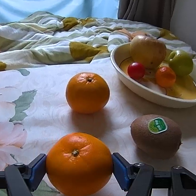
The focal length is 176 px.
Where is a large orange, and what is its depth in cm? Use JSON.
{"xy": [79, 162], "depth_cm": 12.3}
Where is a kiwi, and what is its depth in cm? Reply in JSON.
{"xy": [156, 135], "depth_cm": 17.1}
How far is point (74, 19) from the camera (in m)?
1.057
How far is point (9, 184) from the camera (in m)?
0.078
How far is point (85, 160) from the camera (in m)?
0.124
